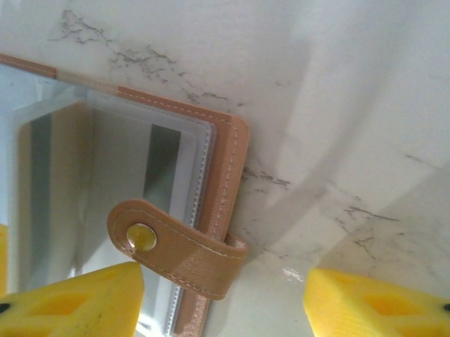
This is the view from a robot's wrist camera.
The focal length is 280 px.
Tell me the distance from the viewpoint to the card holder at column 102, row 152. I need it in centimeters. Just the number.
11.4
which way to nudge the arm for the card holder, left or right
left
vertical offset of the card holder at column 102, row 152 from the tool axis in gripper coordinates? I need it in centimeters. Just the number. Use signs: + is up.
3.1
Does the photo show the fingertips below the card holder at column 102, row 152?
yes
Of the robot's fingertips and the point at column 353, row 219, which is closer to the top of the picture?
the point at column 353, row 219
